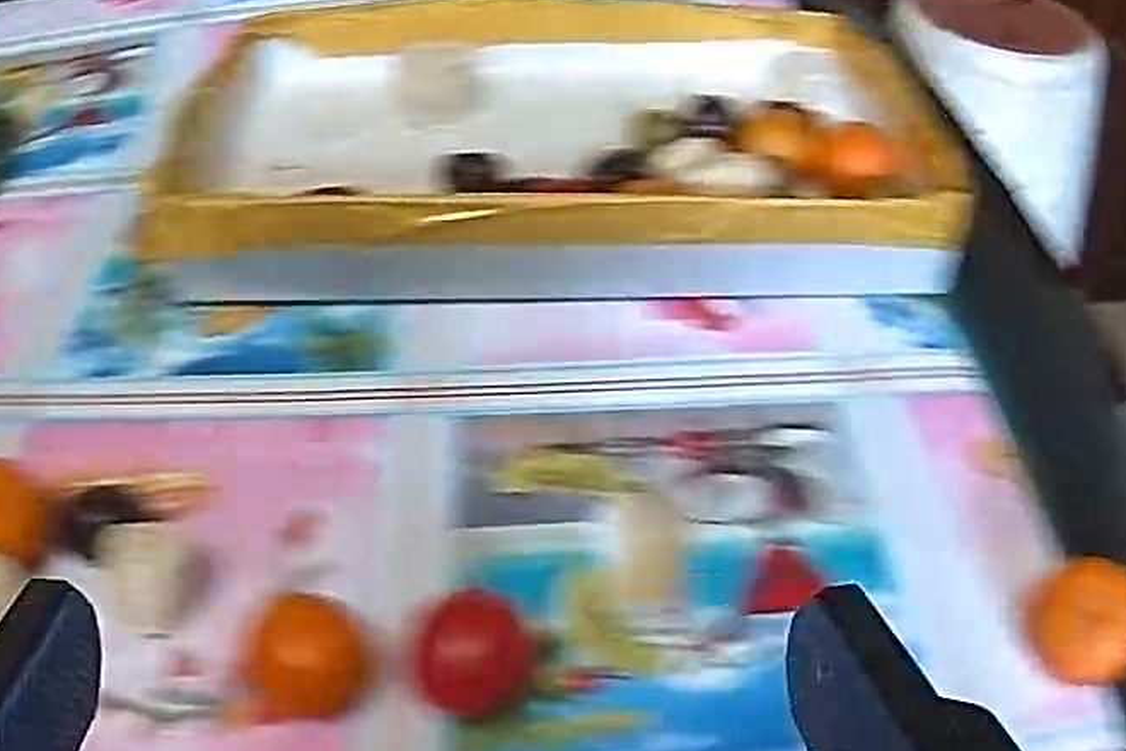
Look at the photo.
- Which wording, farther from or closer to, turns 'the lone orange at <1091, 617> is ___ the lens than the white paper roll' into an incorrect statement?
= farther from
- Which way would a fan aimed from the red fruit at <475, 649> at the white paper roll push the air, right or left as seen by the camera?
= right
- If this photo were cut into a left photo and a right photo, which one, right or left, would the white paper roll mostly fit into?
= right
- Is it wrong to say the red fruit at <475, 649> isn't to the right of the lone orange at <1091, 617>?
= no
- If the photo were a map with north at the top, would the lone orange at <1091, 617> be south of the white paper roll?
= yes
